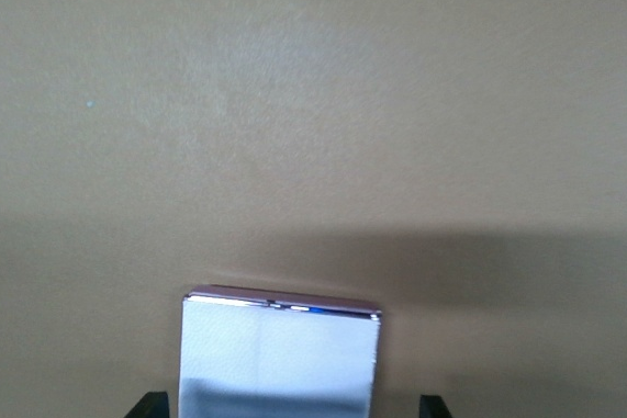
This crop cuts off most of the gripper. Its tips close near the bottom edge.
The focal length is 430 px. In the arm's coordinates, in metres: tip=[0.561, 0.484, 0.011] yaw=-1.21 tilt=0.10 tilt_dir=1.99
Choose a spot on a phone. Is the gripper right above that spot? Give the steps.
Phone: at (276, 397)
Spot straight below the gripper: (299, 403)
Error right in the picture ≈ -0.009 m
Error up in the picture ≈ 0.002 m
Picture right, in the arm's axes = (cos(yaw), sin(yaw)) = (cos(-1.21), sin(-1.21)) = (0.353, -0.936)
Picture up, in the arm's axes = (-sin(yaw), cos(yaw)) = (0.936, 0.353)
Move = error right * picture right + error up * picture up = -0.009 * (0.353, -0.936) + 0.002 * (0.936, 0.353) = (-0.001, 0.009) m
Goal = tip + move = (0.561, 0.484) + (-0.001, 0.009) = (0.560, 0.493) m
Distance to move = sqrt((-0.001)^2 + 0.009^2) = 0.009 m
Lined up (within 0.02 m)? 0.009 < 0.02, so yes
